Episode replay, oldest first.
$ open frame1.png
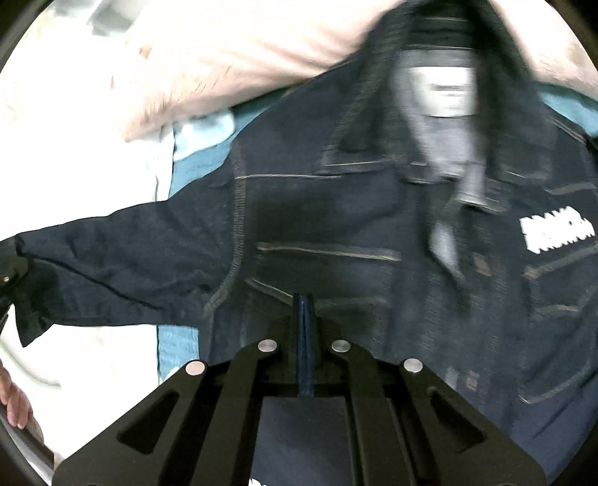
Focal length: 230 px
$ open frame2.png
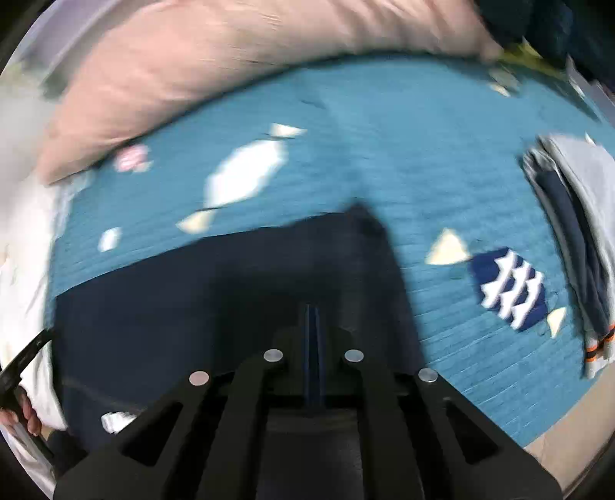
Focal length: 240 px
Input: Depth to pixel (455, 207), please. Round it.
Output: 7 in
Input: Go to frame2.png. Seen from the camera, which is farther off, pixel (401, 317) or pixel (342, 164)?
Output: pixel (342, 164)
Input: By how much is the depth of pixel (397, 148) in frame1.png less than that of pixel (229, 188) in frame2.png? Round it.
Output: 2 in
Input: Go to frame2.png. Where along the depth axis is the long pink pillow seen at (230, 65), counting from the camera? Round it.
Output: 10 in
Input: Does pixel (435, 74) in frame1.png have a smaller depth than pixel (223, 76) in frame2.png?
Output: yes
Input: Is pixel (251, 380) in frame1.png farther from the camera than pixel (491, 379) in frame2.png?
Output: no
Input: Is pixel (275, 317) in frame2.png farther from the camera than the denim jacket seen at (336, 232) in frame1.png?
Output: no
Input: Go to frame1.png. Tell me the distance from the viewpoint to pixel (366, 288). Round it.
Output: 7 in
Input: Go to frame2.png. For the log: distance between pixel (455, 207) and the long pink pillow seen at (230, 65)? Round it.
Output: 14 in
